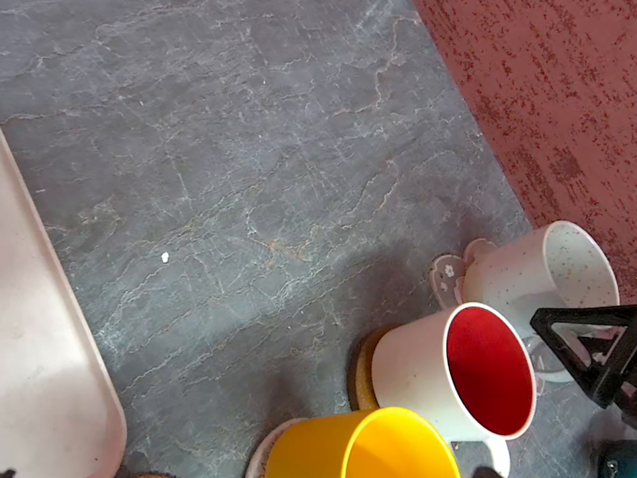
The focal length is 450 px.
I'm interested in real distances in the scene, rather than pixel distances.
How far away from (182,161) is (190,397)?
176 millimetres

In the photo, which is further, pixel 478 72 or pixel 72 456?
pixel 478 72

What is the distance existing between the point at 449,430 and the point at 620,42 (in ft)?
1.526

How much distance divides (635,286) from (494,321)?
0.346 meters

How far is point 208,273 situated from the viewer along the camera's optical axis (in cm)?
34.3

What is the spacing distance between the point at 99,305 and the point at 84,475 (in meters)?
0.098

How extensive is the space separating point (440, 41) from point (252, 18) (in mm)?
348

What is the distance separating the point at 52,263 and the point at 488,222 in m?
0.459

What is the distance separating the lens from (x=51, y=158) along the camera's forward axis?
30.6 cm

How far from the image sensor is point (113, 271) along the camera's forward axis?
0.994 feet

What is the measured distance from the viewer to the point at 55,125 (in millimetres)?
316

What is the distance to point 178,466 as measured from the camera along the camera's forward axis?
0.933 ft

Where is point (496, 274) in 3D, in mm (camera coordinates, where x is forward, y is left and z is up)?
(454, -158, -31)

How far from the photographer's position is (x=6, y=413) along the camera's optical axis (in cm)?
23.9

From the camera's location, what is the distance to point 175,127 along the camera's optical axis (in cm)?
37.4

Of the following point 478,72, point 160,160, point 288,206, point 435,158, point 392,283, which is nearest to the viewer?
point 160,160

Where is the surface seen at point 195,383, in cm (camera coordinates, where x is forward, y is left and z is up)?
(31.0, 8.7, -9.5)

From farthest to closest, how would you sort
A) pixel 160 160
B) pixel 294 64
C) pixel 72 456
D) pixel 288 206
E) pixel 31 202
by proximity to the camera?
1. pixel 294 64
2. pixel 288 206
3. pixel 160 160
4. pixel 31 202
5. pixel 72 456

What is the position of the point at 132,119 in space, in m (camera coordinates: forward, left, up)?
(0.354, 0.154, 0.092)

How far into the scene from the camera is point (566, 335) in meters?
0.409

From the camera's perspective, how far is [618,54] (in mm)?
565

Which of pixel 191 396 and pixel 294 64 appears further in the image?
pixel 294 64

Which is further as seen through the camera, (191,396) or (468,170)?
(468,170)
